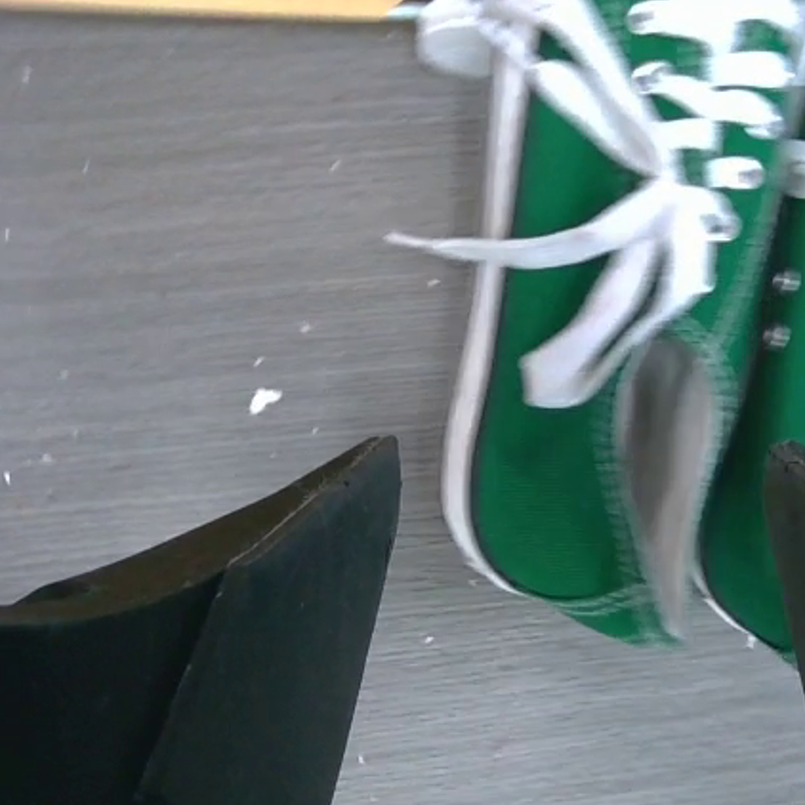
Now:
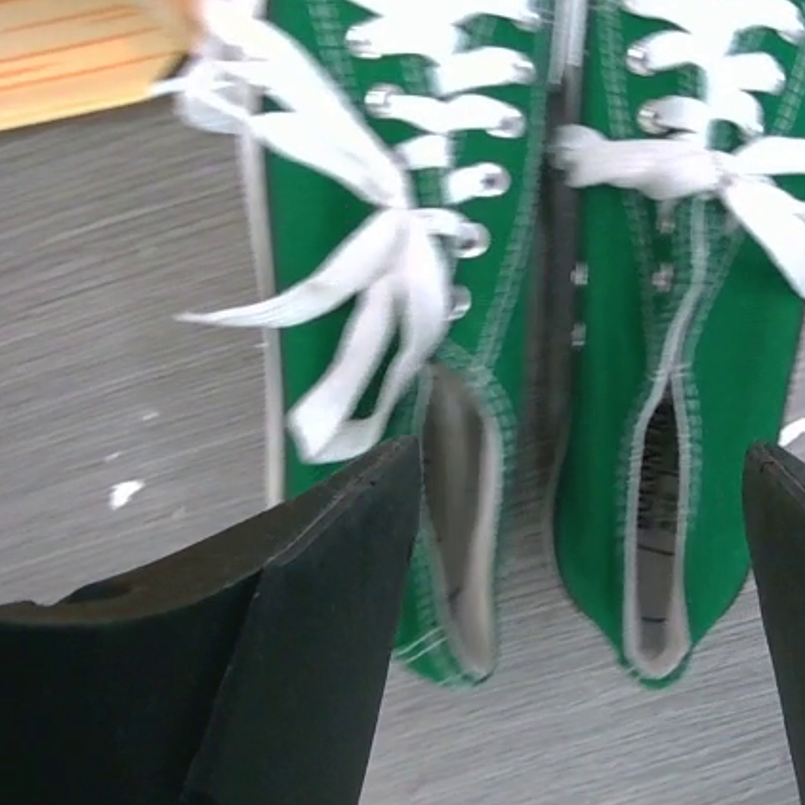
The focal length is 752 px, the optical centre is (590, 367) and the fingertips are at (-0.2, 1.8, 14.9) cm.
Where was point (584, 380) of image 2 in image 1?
[776, 379]
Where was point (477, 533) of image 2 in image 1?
[669, 503]
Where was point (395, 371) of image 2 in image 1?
[636, 333]
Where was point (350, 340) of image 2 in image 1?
[601, 294]
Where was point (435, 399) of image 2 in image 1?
[652, 369]
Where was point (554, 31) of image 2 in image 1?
[800, 51]
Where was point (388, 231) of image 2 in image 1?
[656, 200]
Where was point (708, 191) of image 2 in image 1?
out of view
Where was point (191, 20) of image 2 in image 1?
out of view
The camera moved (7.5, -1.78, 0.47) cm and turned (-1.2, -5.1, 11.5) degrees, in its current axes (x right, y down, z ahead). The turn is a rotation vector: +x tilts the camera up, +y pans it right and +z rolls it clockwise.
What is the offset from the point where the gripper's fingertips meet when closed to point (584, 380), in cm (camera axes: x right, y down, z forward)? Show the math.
In image 1: (776, 379)
Lens distortion: small
Corrected for the turn = (776, 379) rotated by (1.2, 5.1, -11.5) degrees = (845, 318)
Parallax in x = 845 - 584 = 261 px
Pixels from centre = 845 - 590 = 255 px
Depth = (focal length * move right - pixels from centre * move ahead) / parallax = (752 * 7.5 - 255 * 0.47) / 261 = (5640 - 119.85) / 261 = 5520.15 / 261 = 21.1 cm
Right of the camera = (x - centre x) * depth / focal length = (584 - 590) * 21.1 / 752 = -0.2 cm
Down from the camera = (y - centre y) * depth / focal length = (380 - 367) * 21.1 / 752 = 0.4 cm
Offset = (right, down, depth) - fingertips = (-0.2, 0.4, 21.1) - (-0.2, 1.8, 14.9) = (0.0, -1.4, 6.2) cm
Would the fingertips close on that exact spot? no
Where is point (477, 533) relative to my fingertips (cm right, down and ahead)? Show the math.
In image 1: (669, 503)
Lens distortion: small
Corrected for the turn = (669, 503) rotated by (1.2, 5.1, -11.5) degrees = (761, 463)
Parallax in x = 761 - 477 = 284 px
Pixels from centre = 761 - 590 = 171 px
Depth = (focal length * move right - pixels from centre * move ahead) / parallax = (752 * 7.5 - 171 * 0.47) / 284 = (5640 - 80.37) / 284 = 5559.63 / 284 = 19.6 cm
Right of the camera = (x - centre x) * depth / focal length = (477 - 590) * 19.6 / 752 = -2.9 cm
Down from the camera = (y - centre y) * depth / focal length = (533 - 367) * 19.6 / 752 = 4.3 cm
Offset = (right, down, depth) - fingertips = (-2.9, 4.3, 19.6) - (-0.2, 1.8, 14.9) = (-2.7, 2.5, 4.7) cm
Would the fingertips close on that exact spot? no
